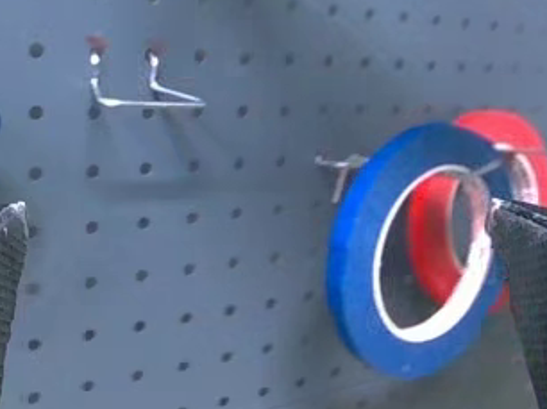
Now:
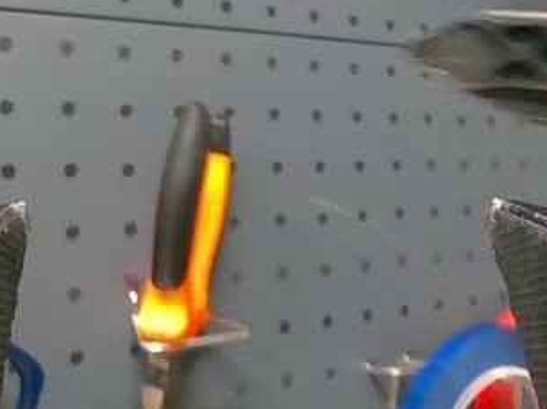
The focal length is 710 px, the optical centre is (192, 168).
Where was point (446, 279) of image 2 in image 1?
[405, 86]
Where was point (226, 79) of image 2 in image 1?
out of view
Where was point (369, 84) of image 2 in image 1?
out of view
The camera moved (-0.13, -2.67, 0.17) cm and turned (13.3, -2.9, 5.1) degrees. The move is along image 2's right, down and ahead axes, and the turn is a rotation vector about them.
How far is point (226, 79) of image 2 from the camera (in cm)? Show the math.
Same point in image 1: out of view, so can't triangulate
Estimated depth ≈ 32.4 cm
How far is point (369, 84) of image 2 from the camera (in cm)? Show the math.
Same point in image 1: out of view, so can't triangulate
Estimated depth ≈ 36.6 cm
